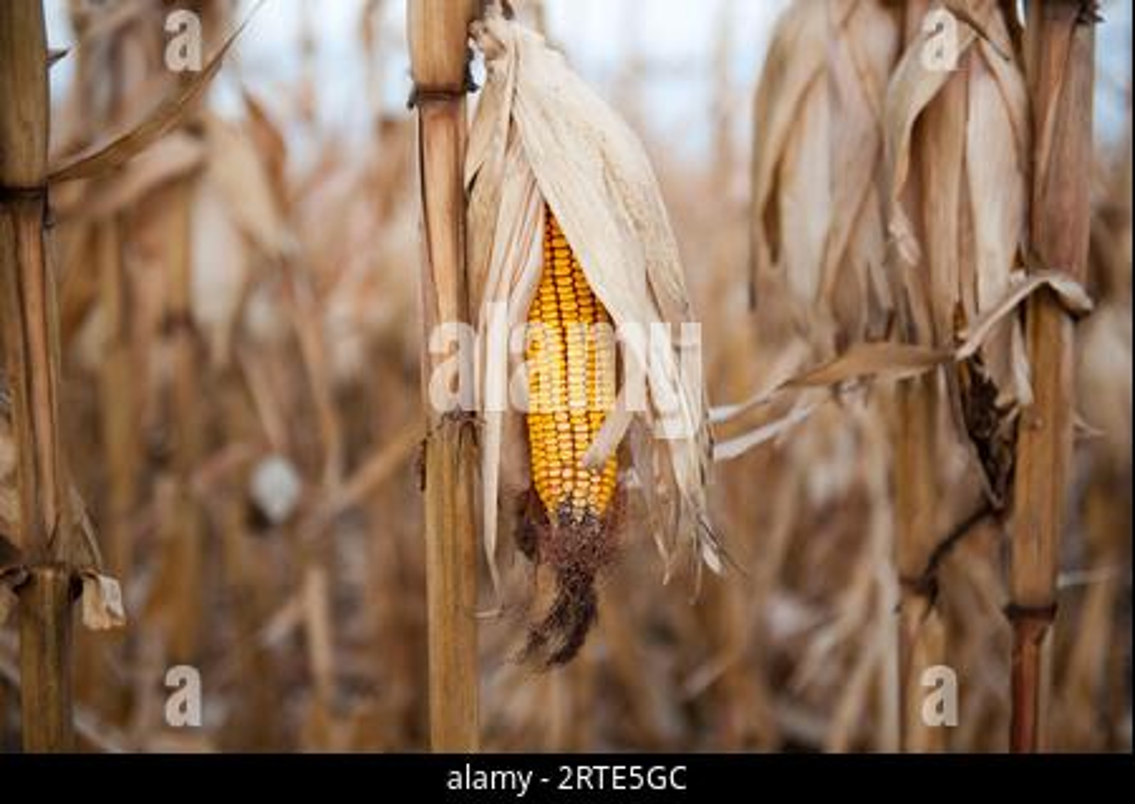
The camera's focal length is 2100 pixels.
From the camera, how far is the corn cob @ <563, 444>? In inches, please.
The corn cob @ <563, 444> sits about 39.0 inches away.

Please identify which of the spot at pixel <1037, 160> and the dried husk @ <614, 260> is nearest the camera.
That's the dried husk @ <614, 260>.

Is the spot at pixel <581, 195> less than 30 inches away from where the picture was taken? (yes/no)
No

What's the straight distance from the corn cob @ <563, 444> over to the dried husk @ <614, 260>? In inches, please.
About 3.5 inches apart.

Taking depth into account, what's the distance between the spot at pixel <942, 157> and the spot at pixel <581, 195>? In inches, please.
Roughly 11.9 inches.

how far away is the spot at pixel <942, 157> from the camera in this shot
In inches, please.
About 47.4 inches from the camera.

what depth is the spot at pixel <969, 218> at
In inches, please.
About 47.2 inches.

